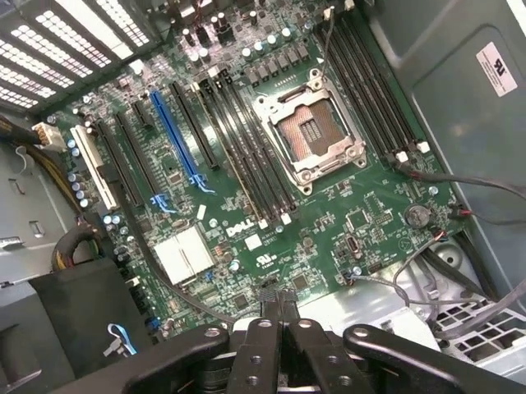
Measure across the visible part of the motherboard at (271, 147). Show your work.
Actual span ≈ 30.5 cm
Endpoints: (107, 230), (398, 85)
Span in pixels = √((398 - 107)² + (230 - 85)²) = 325 px
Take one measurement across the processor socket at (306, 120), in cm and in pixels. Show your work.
Actual span ≈ 8.4 cm
Endpoints: (291, 90), (332, 171)
Span in pixels = √((332 - 291)² + (171 - 90)²) = 91 px
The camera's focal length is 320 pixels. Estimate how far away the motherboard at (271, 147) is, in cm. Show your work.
Distance = focal length · actual span / span in pixels = 320 · 30.5 / 325 = 30.0 cm
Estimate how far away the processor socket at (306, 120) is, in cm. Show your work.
Distance = focal length · actual span / span in pixels = 320 · 8.4 / 91 = 29.5 cm
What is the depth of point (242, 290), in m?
0.307
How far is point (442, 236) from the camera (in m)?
0.279
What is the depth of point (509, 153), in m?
0.211
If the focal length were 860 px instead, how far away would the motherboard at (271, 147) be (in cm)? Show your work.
Distance = focal length · actual span / span in pixels = 860 · 30.5 / 325 = 80.7 cm
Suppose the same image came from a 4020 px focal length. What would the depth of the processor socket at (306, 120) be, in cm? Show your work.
Distance = focal length · actual span / span in pixels = 4020 · 8.4 / 91 = 371.1 cm
